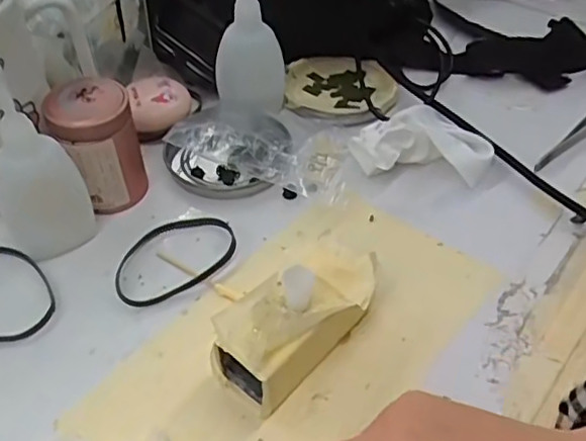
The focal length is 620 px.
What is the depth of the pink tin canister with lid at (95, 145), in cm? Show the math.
Endpoints: (79, 78), (111, 213)
True size ≈ 7.9 cm
Size in pixels = sqrt((111 - 79)^2 + (213 - 78)^2) = 139 px
Distance from the camera = focal length * true size / size in pixels = 620 * 7.9 / 139 = 35.2 cm
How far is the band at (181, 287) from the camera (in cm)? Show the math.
Endpoints: (115, 287), (232, 229)
True size ≈ 7.1 cm
Size in pixels = sqrt((232 - 115)^2 + (287 - 229)^2) = 131 px
Distance from the camera = focal length * true size / size in pixels = 620 * 7.1 / 131 = 33.6 cm
